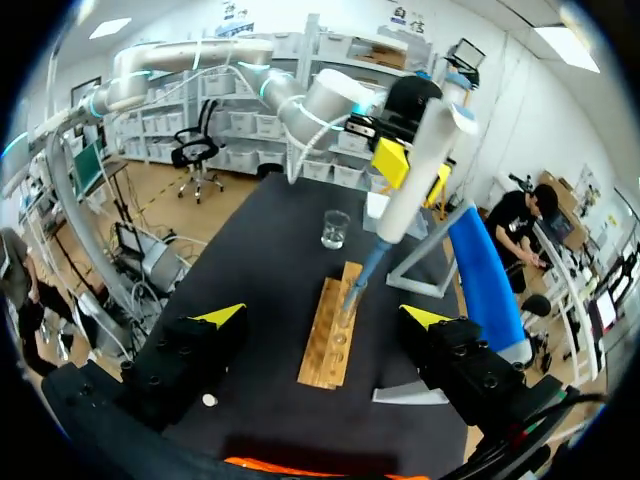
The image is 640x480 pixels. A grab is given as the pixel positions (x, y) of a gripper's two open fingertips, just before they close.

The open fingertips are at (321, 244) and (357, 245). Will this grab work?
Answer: No

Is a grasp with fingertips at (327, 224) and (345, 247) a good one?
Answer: No

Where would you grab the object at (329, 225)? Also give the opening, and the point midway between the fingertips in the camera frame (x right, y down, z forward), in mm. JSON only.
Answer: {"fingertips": [[319, 224], [350, 230]], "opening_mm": 83, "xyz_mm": [28, -15, 544]}

